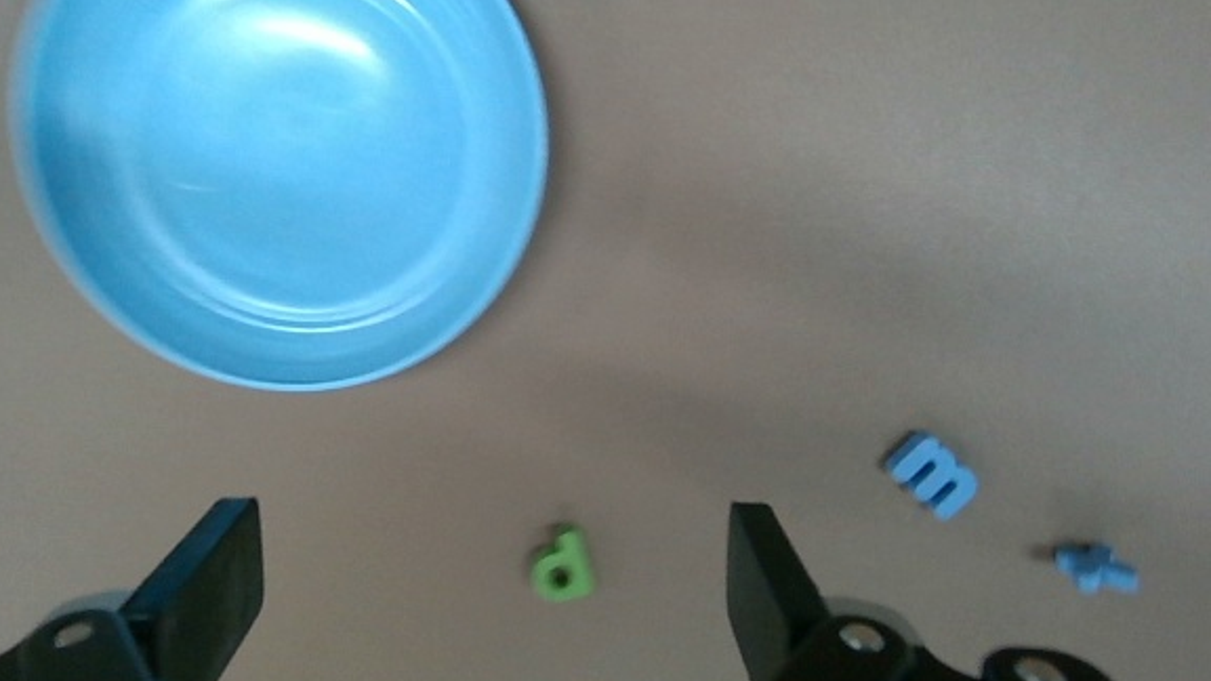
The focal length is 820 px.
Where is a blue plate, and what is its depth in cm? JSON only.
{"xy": [278, 118], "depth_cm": 32.3}
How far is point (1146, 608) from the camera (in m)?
0.376
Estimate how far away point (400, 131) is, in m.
0.324
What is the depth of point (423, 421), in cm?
35.5
